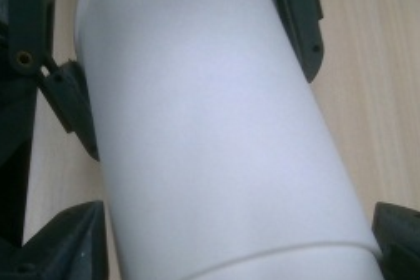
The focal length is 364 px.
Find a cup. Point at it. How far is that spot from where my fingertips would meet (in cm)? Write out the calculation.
Where the fingertips would meet: at (231, 217), depth ≈ 11.2 cm
Cup: at (224, 187), depth ≈ 6.9 cm
Ahead = object depth - fingertip depth = 6.9 - 11.2 = -4.3 cm
Right of the fingertips ≈ -0.5 cm
Down from the fingertips ≈ -0.8 cm
Distance = sqrt(ahead^2 + right^2 + down^2) = sqrt((-4.3)^2 + (-0.5)^2 + (-0.8)^2) = 4.4 cm
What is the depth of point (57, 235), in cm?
7.6
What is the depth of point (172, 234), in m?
0.069
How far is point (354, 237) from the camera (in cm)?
7.1
